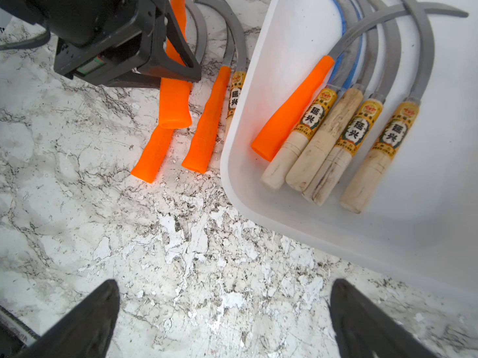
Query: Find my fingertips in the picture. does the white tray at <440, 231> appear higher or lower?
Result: higher
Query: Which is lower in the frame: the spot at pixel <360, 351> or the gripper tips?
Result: the spot at pixel <360, 351>
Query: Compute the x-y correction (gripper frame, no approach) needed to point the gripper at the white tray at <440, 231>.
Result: right 22.2cm / down 6.4cm
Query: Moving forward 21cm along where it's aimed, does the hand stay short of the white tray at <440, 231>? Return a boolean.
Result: false
